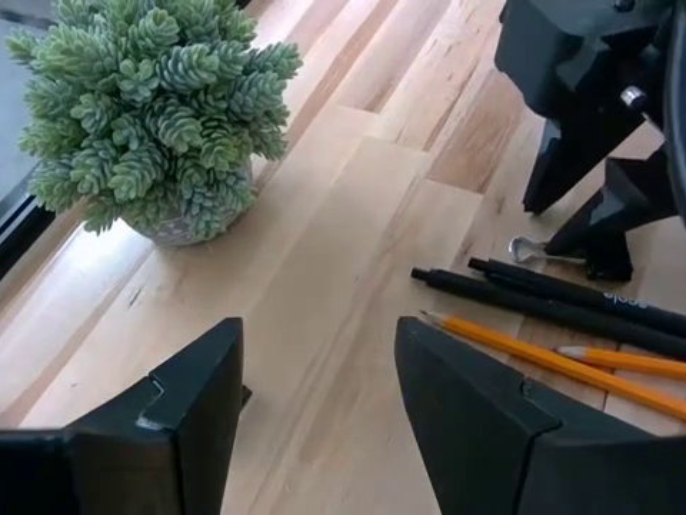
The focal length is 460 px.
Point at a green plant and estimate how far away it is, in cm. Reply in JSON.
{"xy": [155, 92], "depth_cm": 21.2}
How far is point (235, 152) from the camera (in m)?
0.212
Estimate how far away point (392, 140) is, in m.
0.317
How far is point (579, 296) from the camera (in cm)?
23.0
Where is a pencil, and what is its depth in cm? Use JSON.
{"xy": [678, 408], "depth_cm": 19.7}
